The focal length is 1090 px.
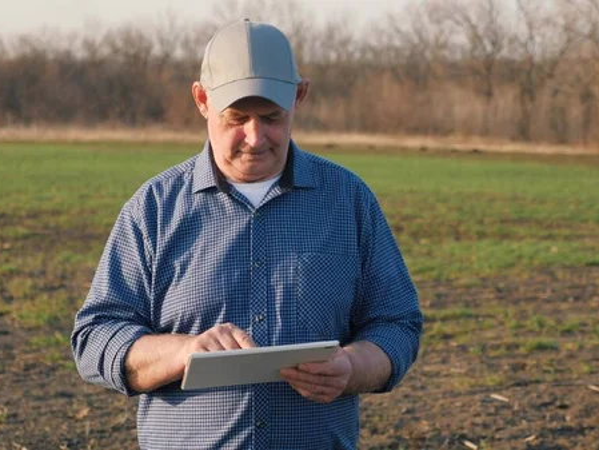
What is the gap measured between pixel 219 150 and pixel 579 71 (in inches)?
2452

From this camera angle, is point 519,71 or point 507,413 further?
point 519,71

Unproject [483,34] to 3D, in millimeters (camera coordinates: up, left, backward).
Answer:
(12799, -12347, -73361)

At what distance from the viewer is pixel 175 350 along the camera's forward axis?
99.6 inches

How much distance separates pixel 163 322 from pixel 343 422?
0.52m

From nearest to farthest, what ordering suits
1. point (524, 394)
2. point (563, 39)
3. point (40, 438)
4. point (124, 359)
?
point (124, 359), point (40, 438), point (524, 394), point (563, 39)

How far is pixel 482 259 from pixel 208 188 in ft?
36.9

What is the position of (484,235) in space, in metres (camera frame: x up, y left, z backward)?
(-0.16, -2.81, -16.57)

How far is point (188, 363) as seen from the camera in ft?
7.58

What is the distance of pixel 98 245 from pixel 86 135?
144ft

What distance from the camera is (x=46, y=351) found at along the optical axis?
8.29 meters

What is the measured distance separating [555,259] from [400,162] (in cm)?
2623

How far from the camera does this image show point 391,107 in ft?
218

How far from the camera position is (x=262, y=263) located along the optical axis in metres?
2.66

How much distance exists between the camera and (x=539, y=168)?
36.9 m

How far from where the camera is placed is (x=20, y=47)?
75703mm

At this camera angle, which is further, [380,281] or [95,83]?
[95,83]

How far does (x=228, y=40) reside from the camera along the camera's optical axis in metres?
2.64

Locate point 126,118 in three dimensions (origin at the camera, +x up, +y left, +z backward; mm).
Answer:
(6872, 11166, -69890)

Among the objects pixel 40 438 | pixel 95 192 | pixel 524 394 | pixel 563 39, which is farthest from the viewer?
pixel 563 39

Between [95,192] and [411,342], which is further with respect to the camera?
[95,192]

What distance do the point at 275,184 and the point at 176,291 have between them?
0.36 meters

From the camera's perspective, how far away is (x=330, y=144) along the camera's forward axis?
171 feet
